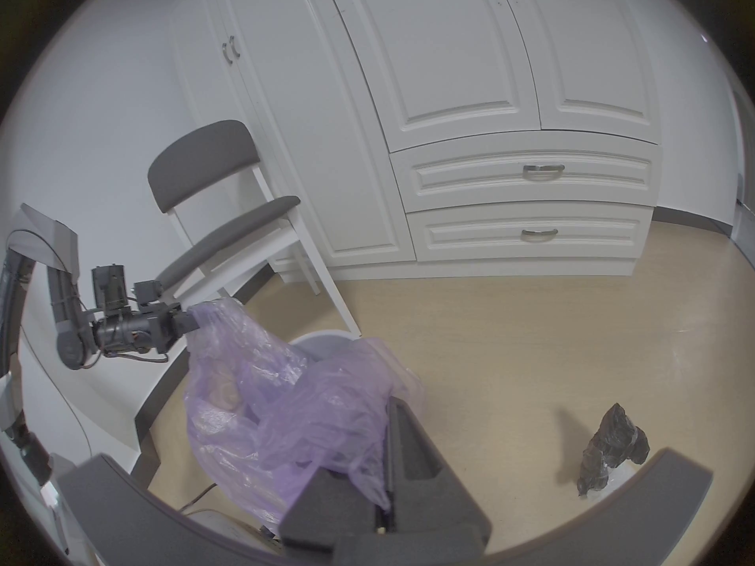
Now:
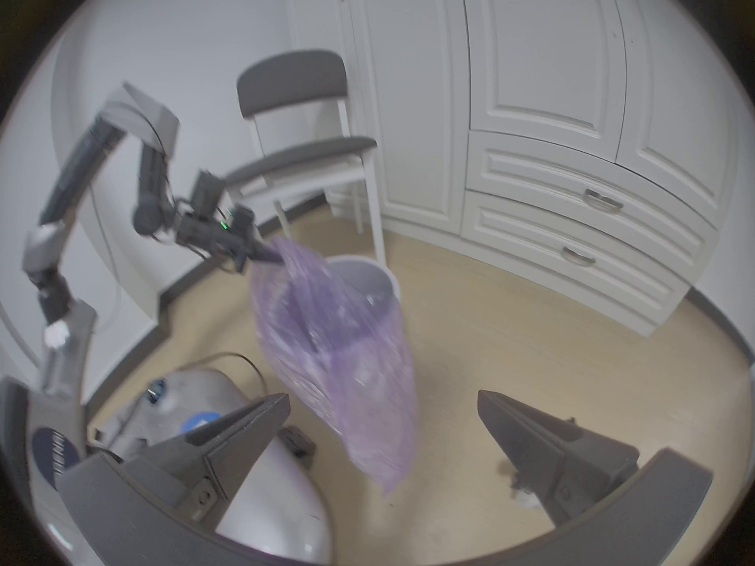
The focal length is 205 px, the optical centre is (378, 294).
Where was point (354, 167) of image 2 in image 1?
[287, 229]
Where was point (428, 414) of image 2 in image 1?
[464, 462]
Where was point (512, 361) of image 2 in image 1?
[523, 366]
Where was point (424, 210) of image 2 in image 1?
[372, 248]
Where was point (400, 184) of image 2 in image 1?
[339, 231]
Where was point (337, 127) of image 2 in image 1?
[259, 194]
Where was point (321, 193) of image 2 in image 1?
[266, 265]
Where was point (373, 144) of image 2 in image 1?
[297, 201]
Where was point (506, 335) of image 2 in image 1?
[504, 342]
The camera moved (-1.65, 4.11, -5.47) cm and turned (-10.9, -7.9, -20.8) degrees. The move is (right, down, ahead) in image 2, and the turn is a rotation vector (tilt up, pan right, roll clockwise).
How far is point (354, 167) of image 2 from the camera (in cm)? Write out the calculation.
Same point in image 1: (287, 229)
Lens distortion: too large to triangulate
Depth: about 44.8 cm
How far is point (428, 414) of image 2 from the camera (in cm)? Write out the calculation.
Same point in image 1: (464, 462)
Lens distortion: too large to triangulate
Depth: about 39.3 cm
